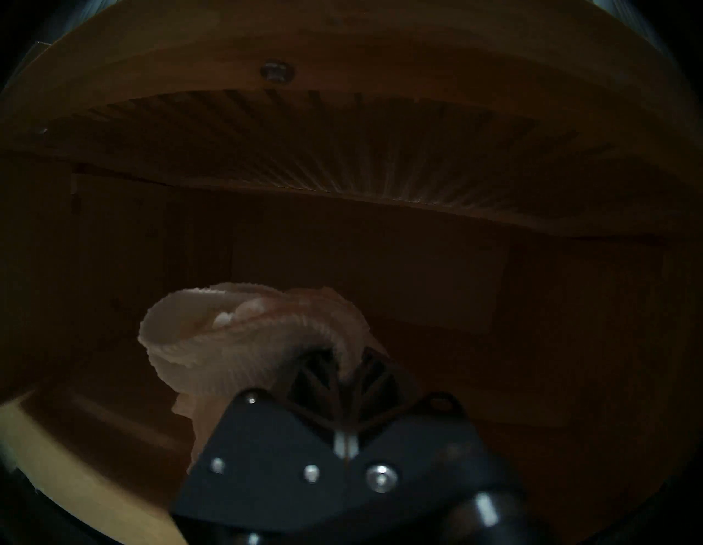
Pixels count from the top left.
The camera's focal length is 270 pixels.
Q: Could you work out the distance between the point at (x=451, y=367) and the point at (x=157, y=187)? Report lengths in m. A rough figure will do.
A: 0.33 m
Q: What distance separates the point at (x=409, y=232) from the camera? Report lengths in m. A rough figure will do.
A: 0.34 m
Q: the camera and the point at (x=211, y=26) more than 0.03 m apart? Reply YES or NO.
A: YES
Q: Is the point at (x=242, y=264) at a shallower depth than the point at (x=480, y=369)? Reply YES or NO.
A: NO
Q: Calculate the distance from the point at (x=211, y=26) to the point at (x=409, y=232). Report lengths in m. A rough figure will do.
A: 0.31 m
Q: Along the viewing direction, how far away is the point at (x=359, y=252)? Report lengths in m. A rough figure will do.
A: 0.35 m
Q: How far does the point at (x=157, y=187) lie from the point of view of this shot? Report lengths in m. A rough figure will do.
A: 0.23 m
